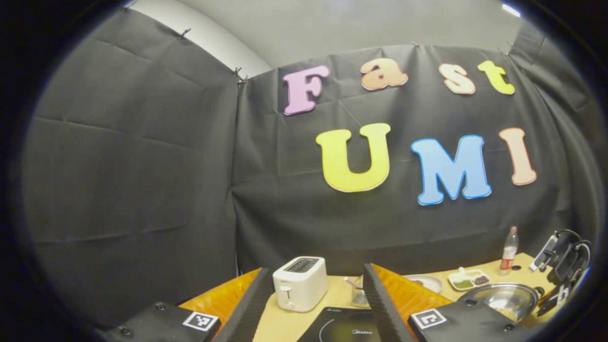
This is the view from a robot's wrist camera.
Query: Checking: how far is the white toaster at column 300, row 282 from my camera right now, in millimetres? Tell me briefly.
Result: 521 mm.
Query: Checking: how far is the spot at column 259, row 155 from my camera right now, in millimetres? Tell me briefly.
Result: 1102 mm.
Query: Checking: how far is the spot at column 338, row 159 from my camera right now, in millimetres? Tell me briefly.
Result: 924 mm.
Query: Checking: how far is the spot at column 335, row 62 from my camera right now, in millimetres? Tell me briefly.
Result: 1040 mm.
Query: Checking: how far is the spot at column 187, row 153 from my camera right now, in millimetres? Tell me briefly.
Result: 856 mm.
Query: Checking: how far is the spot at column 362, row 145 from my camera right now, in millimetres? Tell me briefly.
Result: 894 mm.
